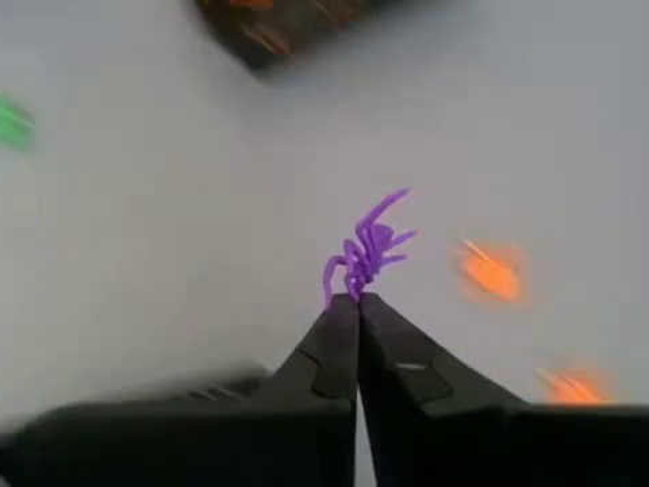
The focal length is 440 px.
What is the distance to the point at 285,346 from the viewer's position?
208mm

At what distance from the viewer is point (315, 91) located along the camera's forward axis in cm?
24.2

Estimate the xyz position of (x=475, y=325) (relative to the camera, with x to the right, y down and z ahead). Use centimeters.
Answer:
(6.8, 3.7, 20.0)

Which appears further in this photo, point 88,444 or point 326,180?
point 326,180

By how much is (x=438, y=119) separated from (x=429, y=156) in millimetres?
21

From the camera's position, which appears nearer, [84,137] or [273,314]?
[273,314]

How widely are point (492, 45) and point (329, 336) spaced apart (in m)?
0.218

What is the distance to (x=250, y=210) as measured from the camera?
0.229 metres

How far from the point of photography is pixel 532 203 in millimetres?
211

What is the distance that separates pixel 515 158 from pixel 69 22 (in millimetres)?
285

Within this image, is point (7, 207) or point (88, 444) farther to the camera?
point (7, 207)

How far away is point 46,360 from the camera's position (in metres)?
0.221

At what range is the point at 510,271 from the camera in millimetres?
204

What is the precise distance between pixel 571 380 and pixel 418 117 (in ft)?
0.468

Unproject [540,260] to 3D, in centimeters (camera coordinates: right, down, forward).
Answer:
(9.9, 0.8, 20.4)

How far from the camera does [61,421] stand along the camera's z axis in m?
0.034

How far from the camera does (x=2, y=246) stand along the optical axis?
0.793 ft
